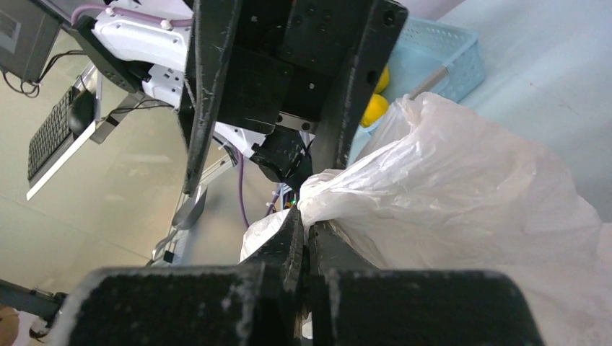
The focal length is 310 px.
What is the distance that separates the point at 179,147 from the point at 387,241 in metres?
1.393

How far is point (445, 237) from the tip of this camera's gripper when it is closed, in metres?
0.066

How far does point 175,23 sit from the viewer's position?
13.56 inches

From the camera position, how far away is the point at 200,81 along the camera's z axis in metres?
0.142

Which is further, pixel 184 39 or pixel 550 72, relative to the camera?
pixel 550 72

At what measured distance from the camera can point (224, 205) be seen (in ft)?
2.633

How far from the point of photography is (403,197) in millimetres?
141

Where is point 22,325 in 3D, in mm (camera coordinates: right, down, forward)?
(-727, 385, 785)

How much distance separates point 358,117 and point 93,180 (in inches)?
58.74

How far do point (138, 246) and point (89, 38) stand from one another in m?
1.369

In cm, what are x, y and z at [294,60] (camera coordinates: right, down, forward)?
(-0.9, -6.8, 18.5)

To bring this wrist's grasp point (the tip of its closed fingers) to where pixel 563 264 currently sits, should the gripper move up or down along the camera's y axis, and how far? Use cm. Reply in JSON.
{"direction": "down", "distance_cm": 2.5}

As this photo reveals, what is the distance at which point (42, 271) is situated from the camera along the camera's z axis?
1.415 m

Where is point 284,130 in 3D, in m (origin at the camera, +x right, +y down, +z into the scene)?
(-0.038, -0.070, 0.499)

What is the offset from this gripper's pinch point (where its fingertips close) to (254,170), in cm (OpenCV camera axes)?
(-13.9, -2.7, 65.3)

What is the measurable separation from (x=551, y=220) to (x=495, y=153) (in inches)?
1.61

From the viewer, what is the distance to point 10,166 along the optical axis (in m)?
1.112

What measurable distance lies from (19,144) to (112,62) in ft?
3.063

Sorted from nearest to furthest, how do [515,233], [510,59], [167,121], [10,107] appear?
1. [515,233]
2. [510,59]
3. [10,107]
4. [167,121]

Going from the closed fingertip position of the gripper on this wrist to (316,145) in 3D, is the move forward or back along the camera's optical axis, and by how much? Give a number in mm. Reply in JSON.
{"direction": "forward", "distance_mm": 47}

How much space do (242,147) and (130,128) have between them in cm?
101.0

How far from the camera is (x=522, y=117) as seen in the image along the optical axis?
0.407m

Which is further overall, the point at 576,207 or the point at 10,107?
the point at 10,107

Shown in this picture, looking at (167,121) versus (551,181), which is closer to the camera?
(551,181)

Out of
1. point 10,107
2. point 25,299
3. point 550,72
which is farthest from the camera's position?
point 10,107

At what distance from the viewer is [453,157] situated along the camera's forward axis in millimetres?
144

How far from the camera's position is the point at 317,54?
0.602ft
